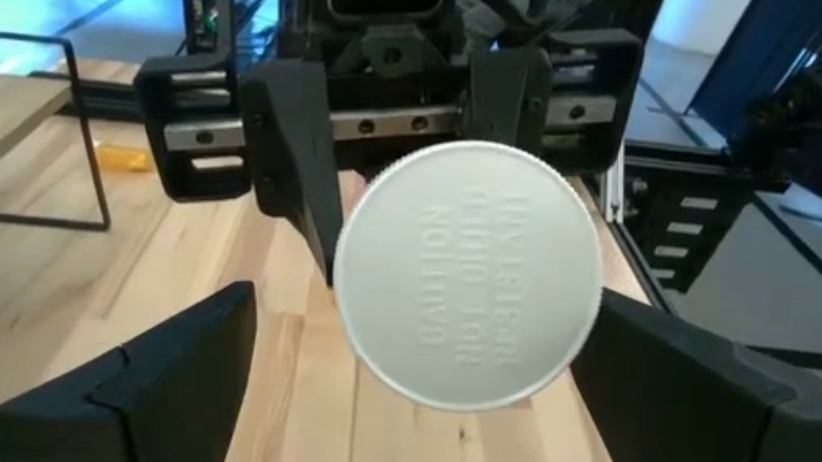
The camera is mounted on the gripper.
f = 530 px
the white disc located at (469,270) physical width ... 0.04 m.
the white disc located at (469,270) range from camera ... 0.08 m.
